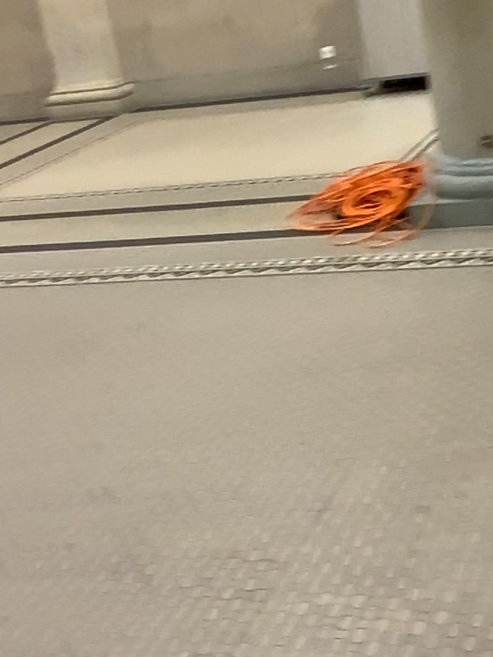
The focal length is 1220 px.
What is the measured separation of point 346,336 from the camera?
421 centimetres

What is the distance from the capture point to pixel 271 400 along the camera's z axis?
3829mm

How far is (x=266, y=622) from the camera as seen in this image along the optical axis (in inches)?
105

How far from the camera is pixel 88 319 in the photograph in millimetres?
4881

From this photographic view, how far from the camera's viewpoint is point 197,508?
3.23m

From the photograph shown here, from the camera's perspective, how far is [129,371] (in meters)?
4.27

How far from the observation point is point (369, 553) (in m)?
2.85
